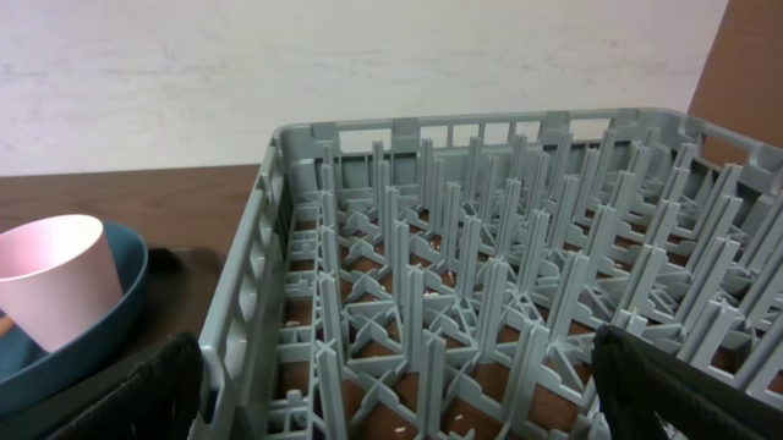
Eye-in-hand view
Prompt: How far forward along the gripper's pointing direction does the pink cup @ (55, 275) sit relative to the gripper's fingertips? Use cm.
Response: 13.6 cm

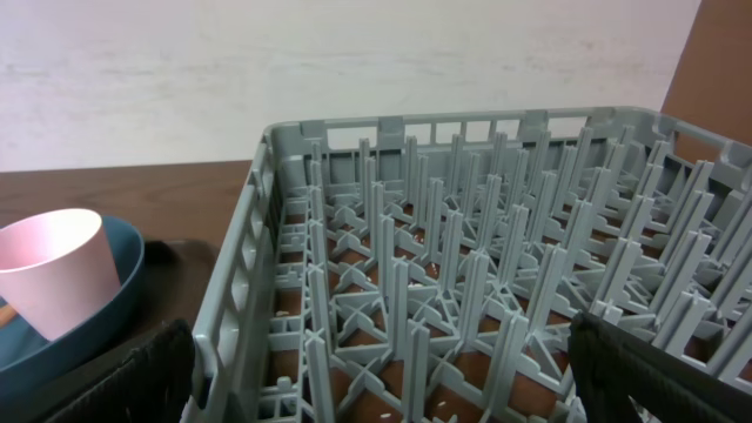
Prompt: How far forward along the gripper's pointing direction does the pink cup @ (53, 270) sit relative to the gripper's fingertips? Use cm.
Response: 13.5 cm

